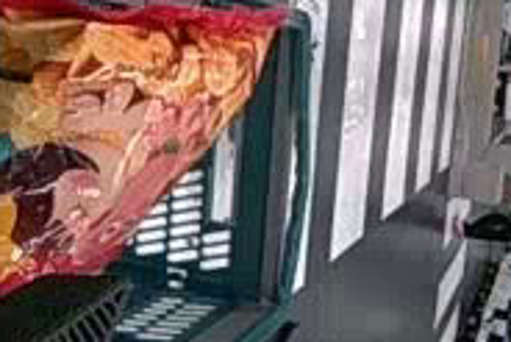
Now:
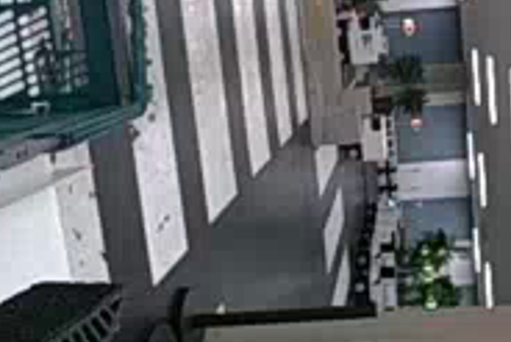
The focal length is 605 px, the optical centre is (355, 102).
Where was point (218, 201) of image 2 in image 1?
[342, 240]
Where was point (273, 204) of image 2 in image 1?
[395, 248]
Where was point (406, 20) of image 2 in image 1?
out of view
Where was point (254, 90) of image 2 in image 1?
[401, 132]
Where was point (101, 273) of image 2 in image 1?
hidden
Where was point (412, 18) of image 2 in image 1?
out of view
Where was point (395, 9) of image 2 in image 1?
out of view
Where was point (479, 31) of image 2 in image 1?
out of view
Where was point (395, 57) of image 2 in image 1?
out of view
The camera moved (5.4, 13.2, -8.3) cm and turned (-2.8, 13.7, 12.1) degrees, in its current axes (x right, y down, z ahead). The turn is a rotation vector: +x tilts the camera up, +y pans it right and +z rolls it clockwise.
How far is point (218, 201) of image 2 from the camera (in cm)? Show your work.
In image 1: (342, 240)
Lens distortion: small
With the camera's turn undone = (342, 240) rotated by (2.8, -13.7, -12.1) degrees = (223, 228)
Disparity in y = 228 - 201 = 27 px
Pixels from centre = 228 - 102 = 126 px
Depth = (focal length * move down - pixels from centre * move ahead) / disparity = (605 * 13.2 - 126 * (-8.3)) / 27 = (7986 - (-1045.8)) / 27 = 9031.8 / 27 = 334.5 cm
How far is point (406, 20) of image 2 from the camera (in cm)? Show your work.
In image 1: out of view, so can't triangulate
Depth by eye ~ 1223.9 cm
